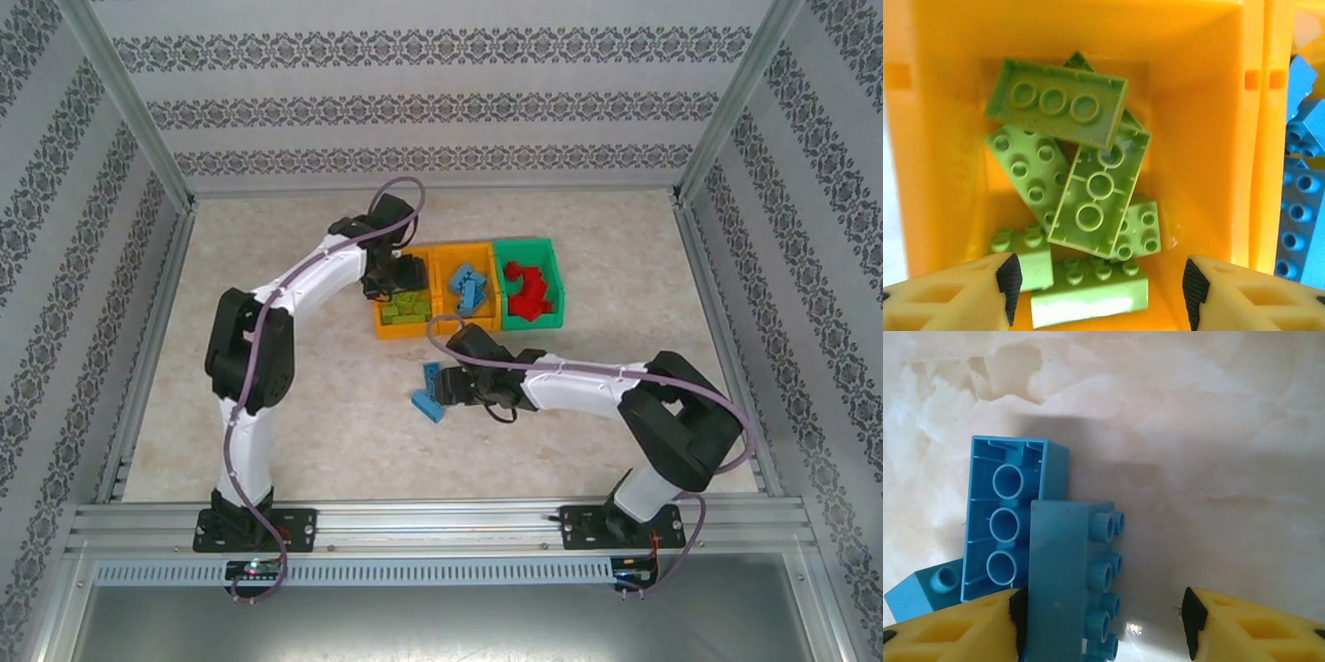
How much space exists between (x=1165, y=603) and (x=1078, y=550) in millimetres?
47

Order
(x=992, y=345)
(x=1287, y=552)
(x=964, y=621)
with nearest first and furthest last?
(x=964, y=621) → (x=1287, y=552) → (x=992, y=345)

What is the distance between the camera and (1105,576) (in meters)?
0.087

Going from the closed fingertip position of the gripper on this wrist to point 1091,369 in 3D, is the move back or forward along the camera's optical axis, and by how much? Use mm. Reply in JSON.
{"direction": "forward", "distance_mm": 19}

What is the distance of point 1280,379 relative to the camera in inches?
3.64

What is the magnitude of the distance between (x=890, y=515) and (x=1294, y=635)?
18.2 centimetres

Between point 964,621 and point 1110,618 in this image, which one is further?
point 1110,618

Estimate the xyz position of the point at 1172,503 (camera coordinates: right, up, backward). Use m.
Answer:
(0.026, -0.002, -0.104)

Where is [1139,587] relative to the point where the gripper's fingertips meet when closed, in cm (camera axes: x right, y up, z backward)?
(1.3, 0.0, -1.5)

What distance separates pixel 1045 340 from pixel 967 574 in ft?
0.337

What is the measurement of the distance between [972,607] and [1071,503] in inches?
1.57

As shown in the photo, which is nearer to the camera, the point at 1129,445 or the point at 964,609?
the point at 964,609

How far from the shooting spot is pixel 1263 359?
0.094 meters

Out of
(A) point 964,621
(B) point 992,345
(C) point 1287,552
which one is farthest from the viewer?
(B) point 992,345

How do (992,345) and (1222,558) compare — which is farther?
(992,345)

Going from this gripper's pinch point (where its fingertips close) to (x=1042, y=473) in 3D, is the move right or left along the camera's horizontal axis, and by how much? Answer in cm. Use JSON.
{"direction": "left", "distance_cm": 2.2}

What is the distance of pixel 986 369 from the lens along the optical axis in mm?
127

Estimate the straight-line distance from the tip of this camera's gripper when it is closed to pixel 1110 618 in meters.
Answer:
0.008

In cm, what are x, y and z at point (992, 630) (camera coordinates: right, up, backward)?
(-2.8, -3.3, -6.7)

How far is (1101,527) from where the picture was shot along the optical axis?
3.22 inches

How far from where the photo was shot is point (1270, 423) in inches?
3.68

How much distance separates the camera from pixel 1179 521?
0.103 m

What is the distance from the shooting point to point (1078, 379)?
113mm

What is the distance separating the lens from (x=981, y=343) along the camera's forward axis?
0.127m

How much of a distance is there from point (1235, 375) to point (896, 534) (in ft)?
0.585

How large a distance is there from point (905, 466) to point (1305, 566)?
0.608ft

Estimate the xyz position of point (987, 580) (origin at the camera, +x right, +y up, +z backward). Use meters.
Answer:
(-0.047, -0.033, -0.110)
